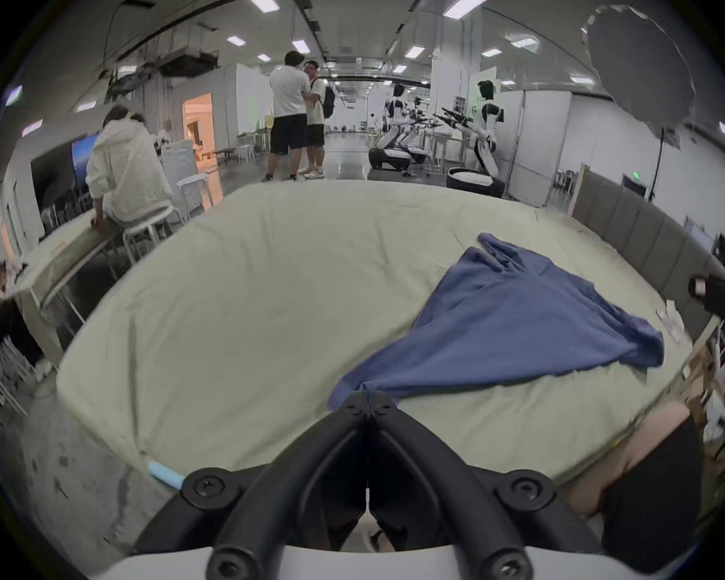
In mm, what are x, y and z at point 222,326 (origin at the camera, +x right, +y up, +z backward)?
(-208, -54, -303)

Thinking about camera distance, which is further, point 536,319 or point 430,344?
point 536,319

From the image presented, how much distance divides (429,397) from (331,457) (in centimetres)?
19.8

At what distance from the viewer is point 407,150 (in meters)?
4.327

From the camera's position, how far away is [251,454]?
171 millimetres

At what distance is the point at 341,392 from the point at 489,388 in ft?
0.582

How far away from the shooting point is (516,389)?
0.233 meters

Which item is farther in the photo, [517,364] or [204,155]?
[204,155]

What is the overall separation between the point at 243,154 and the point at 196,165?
4285 millimetres

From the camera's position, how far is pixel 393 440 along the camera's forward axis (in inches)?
2.76

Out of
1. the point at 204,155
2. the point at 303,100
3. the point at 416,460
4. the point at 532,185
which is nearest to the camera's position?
the point at 416,460

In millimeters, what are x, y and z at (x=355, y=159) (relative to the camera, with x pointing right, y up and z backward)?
(-167, 2965, -4713)

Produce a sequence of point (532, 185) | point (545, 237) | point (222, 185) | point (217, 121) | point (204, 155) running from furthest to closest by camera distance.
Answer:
point (204, 155) → point (217, 121) → point (222, 185) → point (532, 185) → point (545, 237)

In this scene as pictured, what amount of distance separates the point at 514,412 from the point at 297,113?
300.3cm

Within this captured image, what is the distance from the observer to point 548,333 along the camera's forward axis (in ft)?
0.991

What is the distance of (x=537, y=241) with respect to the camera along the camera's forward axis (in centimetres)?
62.7

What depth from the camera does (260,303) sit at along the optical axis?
0.348 m

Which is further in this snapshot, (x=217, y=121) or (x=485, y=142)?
(x=217, y=121)

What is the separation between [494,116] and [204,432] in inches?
121.52

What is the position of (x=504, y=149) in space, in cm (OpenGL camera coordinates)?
(232.2, 234.1, -290.1)

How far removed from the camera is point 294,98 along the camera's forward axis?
194.1cm

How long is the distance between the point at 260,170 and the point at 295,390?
16.111 ft

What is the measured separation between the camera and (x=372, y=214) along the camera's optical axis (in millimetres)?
659
